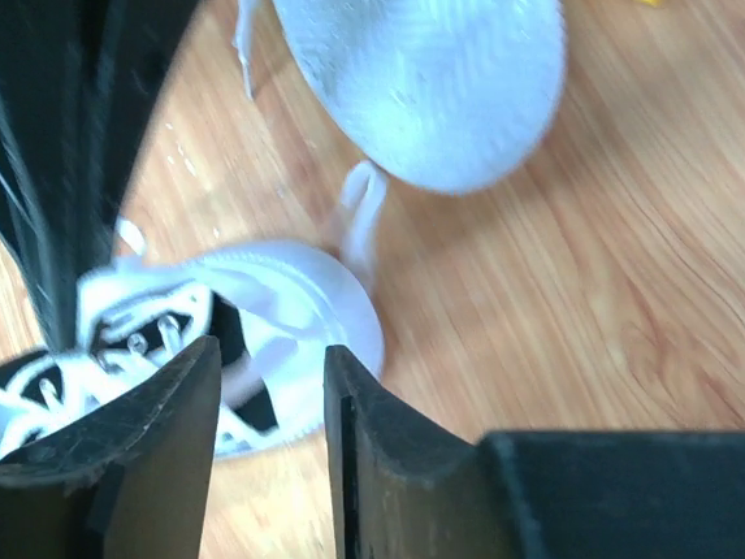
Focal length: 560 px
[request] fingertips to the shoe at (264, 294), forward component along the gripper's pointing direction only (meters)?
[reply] 0.064 meters
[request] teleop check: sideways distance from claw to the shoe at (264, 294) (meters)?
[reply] left by 0.006 meters
